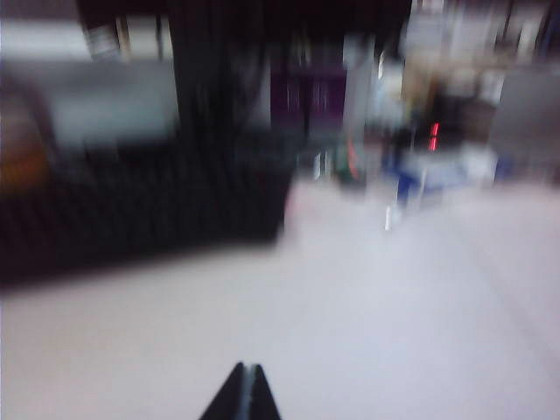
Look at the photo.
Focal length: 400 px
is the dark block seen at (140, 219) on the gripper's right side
No

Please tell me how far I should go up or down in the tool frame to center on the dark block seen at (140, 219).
Down by 13.8 cm

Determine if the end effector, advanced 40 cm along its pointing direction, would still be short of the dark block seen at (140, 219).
No

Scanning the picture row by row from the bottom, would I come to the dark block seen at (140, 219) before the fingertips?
No

